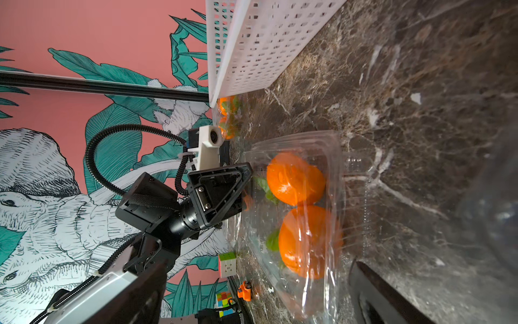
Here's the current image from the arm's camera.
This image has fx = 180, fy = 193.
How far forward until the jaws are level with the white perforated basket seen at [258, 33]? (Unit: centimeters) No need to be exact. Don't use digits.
Thirteen centimetres
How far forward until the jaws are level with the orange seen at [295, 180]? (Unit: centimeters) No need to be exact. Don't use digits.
Ten centimetres
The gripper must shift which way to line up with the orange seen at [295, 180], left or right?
Right
